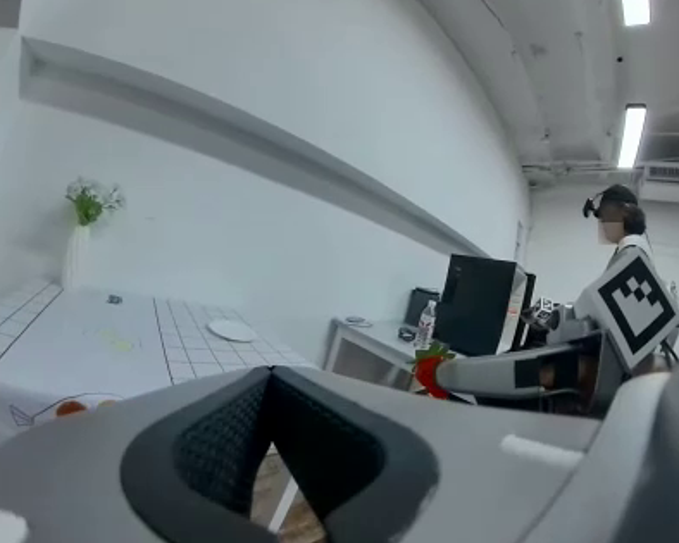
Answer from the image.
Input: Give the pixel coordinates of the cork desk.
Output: no cork desk visible
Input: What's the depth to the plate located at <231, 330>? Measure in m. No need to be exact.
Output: 0.7
